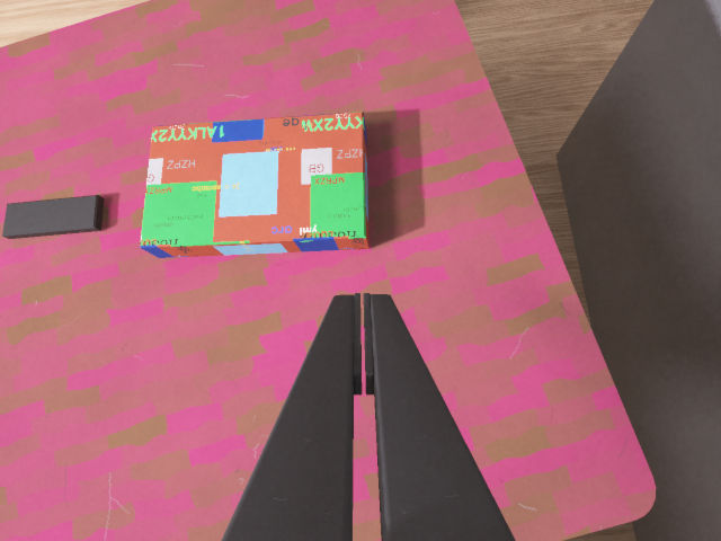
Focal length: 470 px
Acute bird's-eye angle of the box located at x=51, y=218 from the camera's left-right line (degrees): 3°
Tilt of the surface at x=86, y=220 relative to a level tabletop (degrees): 0°
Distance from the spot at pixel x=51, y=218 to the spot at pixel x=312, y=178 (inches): 6 inches
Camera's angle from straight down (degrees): 15°
